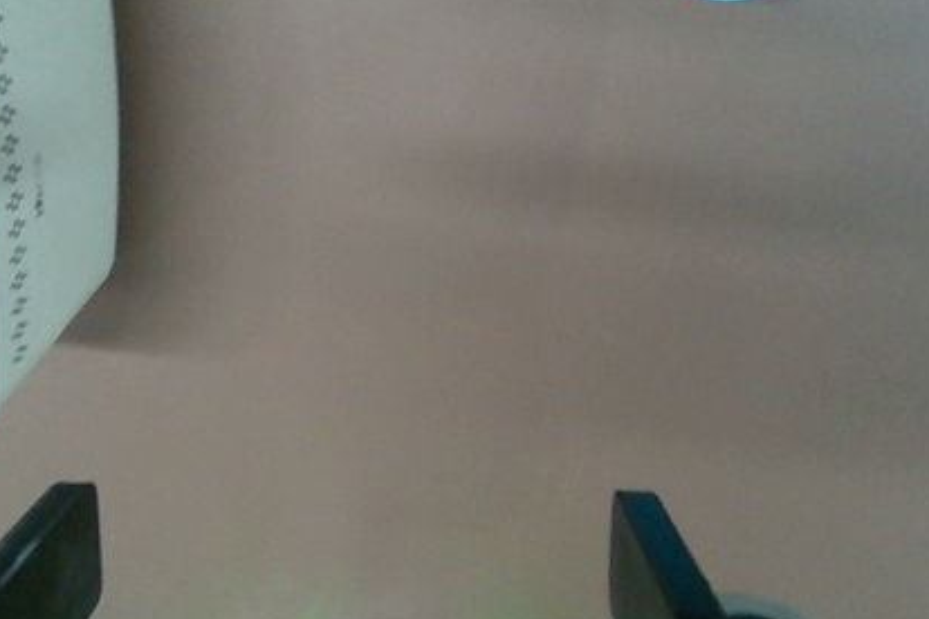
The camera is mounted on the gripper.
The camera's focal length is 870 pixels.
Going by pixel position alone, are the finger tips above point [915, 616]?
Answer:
yes
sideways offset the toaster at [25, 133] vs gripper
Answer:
left 6.3 inches
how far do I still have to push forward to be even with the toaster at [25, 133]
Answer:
8.9 inches
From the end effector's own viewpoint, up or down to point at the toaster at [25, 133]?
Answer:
up
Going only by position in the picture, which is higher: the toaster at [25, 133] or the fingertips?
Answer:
the toaster at [25, 133]
